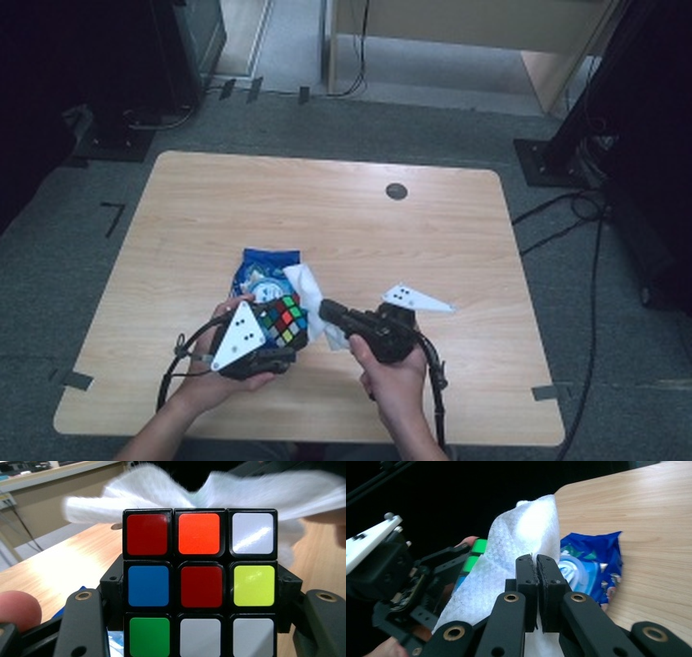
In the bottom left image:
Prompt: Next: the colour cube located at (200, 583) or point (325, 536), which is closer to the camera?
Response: The colour cube located at (200, 583) is closest.

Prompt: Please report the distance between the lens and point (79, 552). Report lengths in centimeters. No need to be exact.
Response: It's roughly 39 cm from the lens.

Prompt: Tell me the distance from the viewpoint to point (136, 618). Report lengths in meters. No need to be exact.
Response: That's 0.07 m.

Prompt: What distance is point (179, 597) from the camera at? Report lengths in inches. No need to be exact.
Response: About 3 in.

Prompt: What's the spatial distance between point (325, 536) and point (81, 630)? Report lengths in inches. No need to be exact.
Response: Straight line: 16 in.

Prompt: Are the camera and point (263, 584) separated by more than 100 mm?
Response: No

